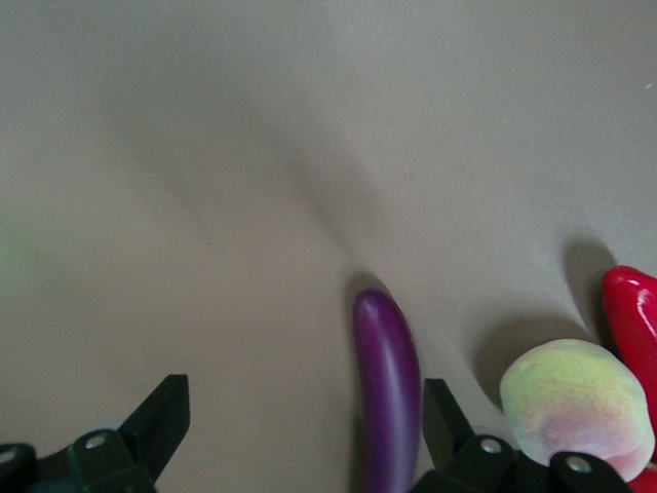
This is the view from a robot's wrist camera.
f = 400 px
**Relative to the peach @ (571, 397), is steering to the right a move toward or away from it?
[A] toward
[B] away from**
A

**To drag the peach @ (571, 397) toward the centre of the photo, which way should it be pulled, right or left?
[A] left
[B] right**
A

